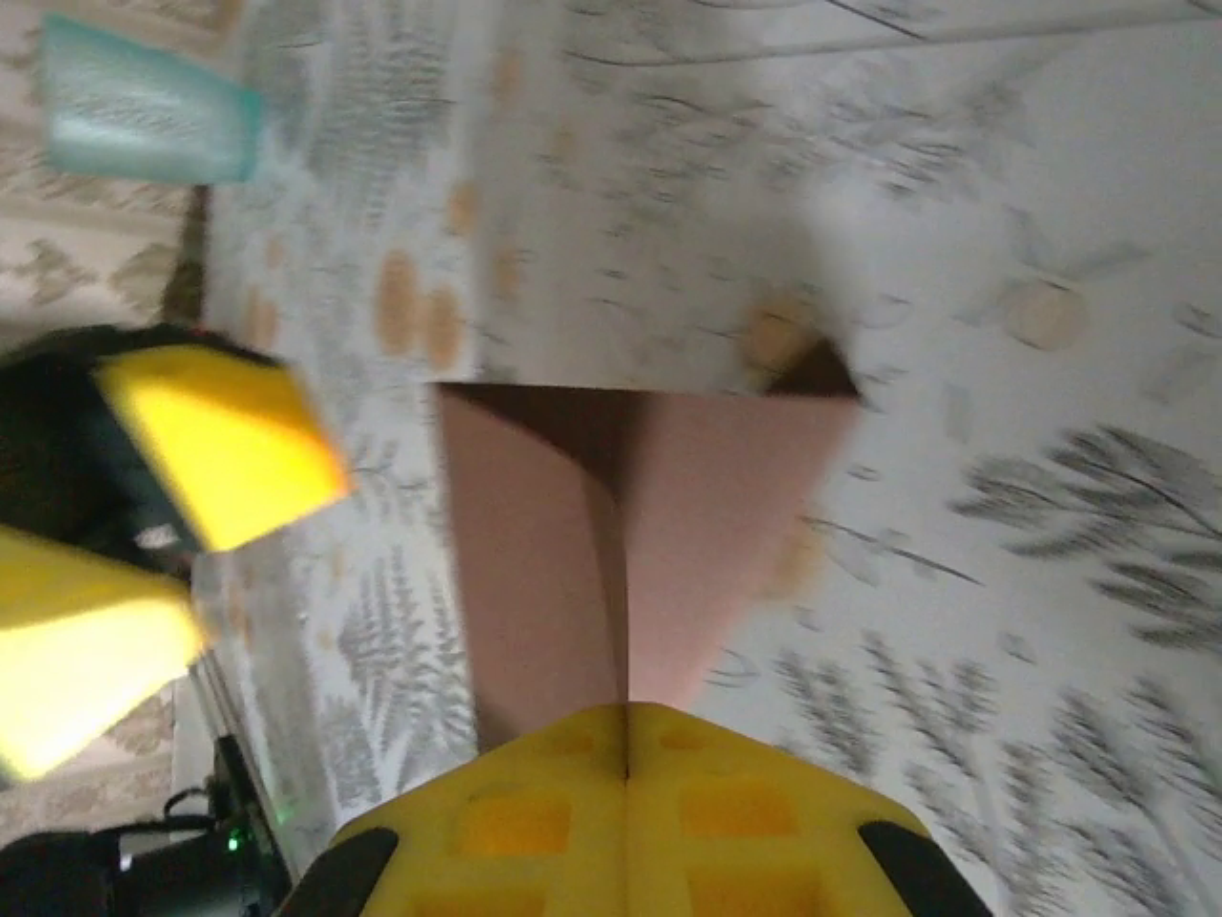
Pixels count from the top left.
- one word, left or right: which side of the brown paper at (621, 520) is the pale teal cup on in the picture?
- left
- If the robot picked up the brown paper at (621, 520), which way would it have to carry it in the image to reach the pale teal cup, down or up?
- up
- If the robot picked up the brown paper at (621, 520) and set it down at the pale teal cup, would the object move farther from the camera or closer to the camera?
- farther
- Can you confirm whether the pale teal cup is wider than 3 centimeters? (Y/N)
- Y
